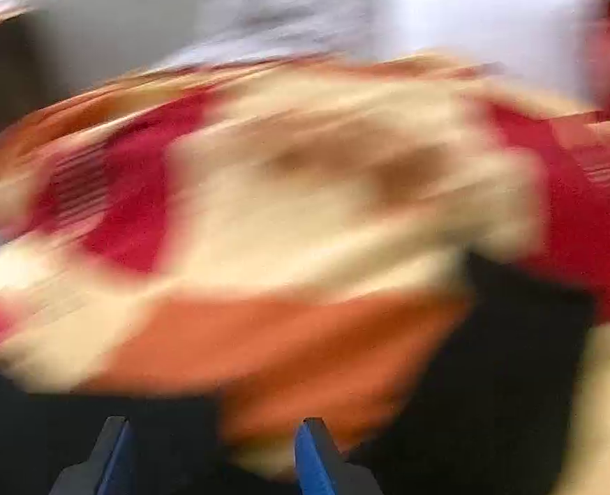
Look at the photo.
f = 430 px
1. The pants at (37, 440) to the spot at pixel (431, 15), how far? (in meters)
0.796 m
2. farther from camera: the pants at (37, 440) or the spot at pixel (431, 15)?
the spot at pixel (431, 15)
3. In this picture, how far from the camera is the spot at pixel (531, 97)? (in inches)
16.5 in
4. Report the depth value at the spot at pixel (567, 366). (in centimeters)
20.5 cm
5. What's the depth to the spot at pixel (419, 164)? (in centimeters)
27.4 cm
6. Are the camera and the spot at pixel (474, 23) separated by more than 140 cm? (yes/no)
no
